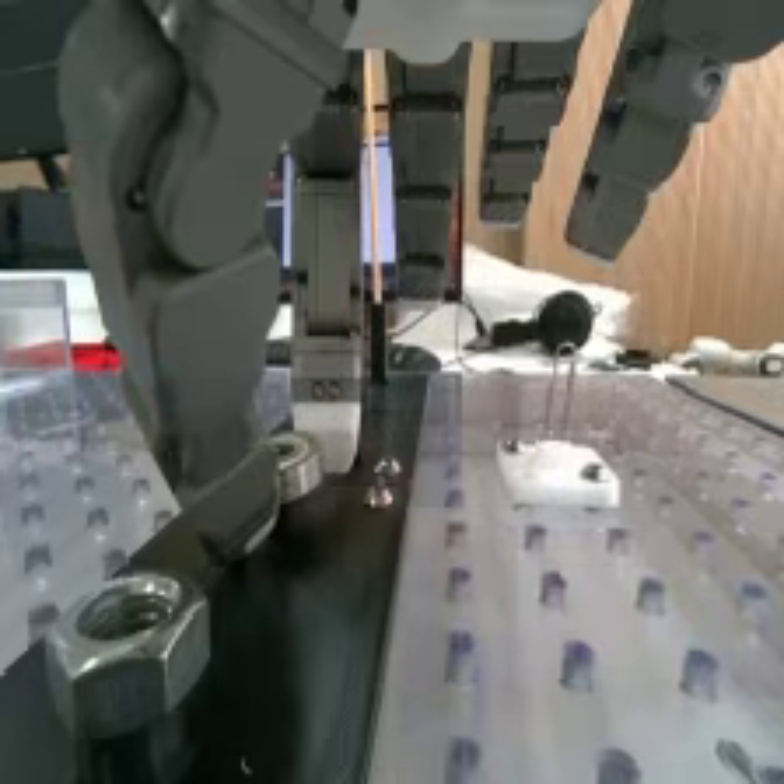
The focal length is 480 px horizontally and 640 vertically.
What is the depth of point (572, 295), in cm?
95.4
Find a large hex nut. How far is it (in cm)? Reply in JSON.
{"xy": [127, 652], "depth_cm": 6.1}
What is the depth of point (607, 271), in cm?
240.3
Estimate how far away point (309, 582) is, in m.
0.111
